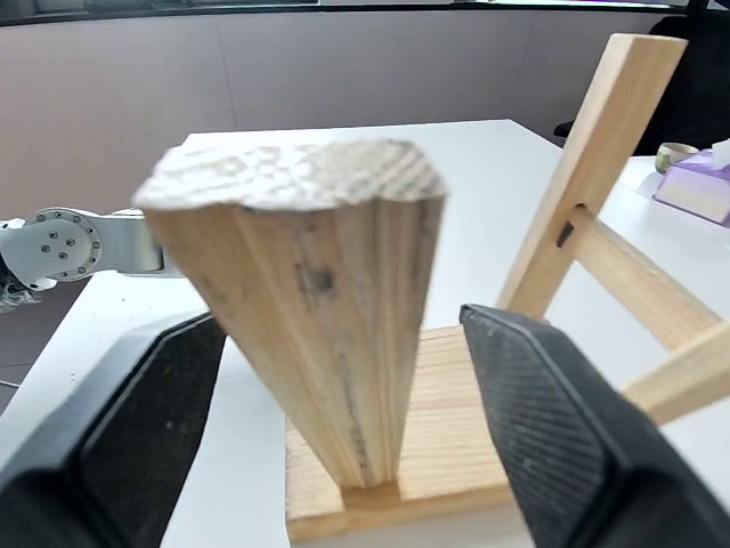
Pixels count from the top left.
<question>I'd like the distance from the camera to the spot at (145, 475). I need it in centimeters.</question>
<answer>6.2cm</answer>
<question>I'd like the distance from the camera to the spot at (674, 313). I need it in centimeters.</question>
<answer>13.4cm</answer>
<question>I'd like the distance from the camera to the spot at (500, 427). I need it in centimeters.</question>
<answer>7.9cm</answer>
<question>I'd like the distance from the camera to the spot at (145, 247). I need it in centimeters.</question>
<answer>28.4cm</answer>
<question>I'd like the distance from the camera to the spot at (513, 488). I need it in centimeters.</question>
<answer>7.4cm</answer>
